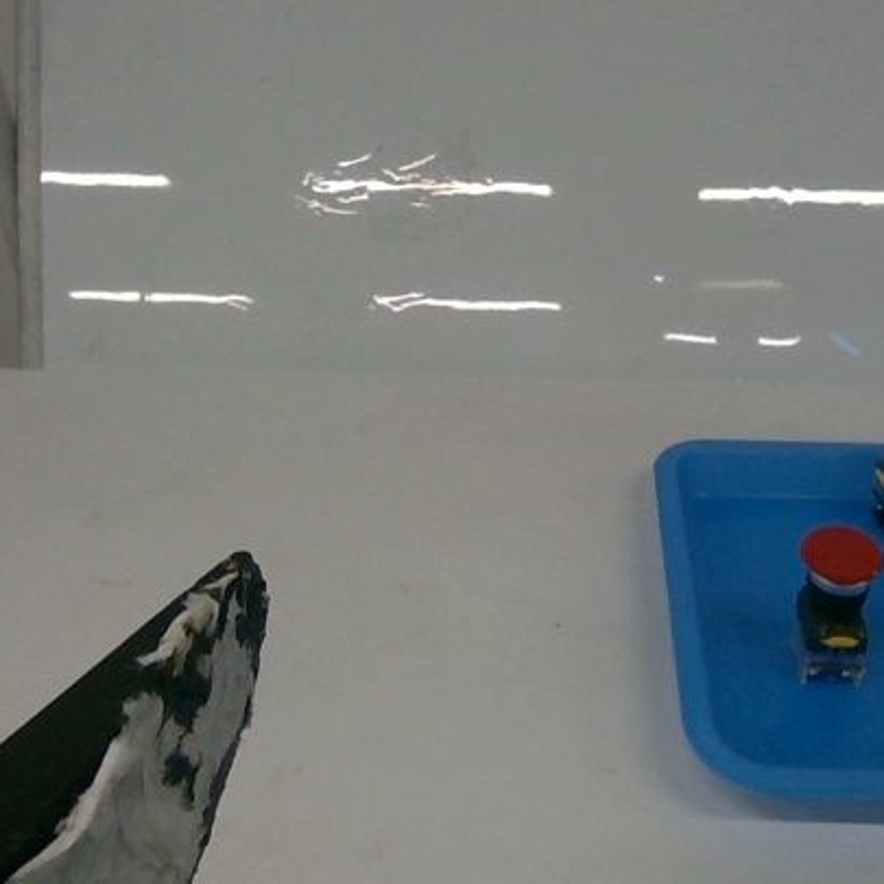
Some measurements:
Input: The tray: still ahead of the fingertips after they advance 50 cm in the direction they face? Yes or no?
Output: no
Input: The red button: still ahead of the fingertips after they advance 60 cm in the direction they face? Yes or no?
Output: no
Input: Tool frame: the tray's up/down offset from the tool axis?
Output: down by 27.8 cm
